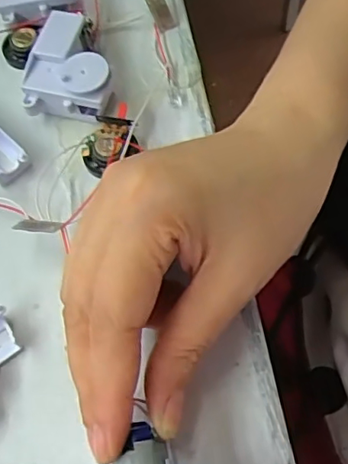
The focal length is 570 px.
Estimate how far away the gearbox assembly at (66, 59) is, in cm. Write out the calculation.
Edges: (66, 12), (66, 118)
Physical span ≈ 5.1 cm
Span in the image = 118 - 12 = 106 px
Distance from the camera = focal length · physical span / span in the image = 570 · 5.1 / 106 = 27.4 cm
